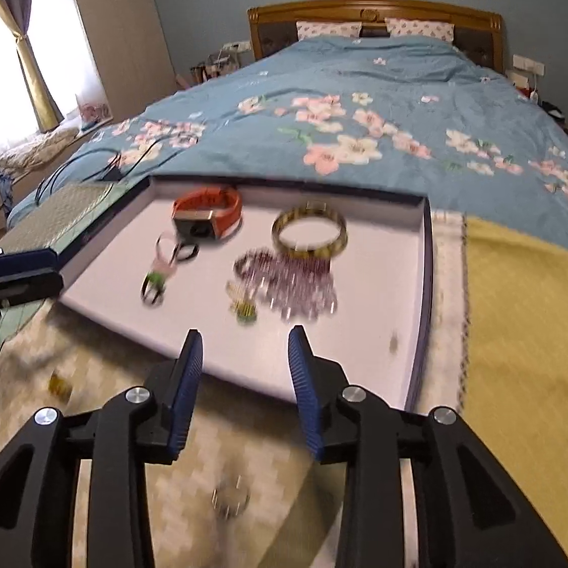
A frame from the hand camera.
- Would a 12cm gap between the fingers be too small for the watch? True or false?
- False
- relative to the watch, is the tray near [377, 332] left or right in the picture?
- Right
- Relative to the watch, is the tray near [377, 332] up or down in the image?
- Down
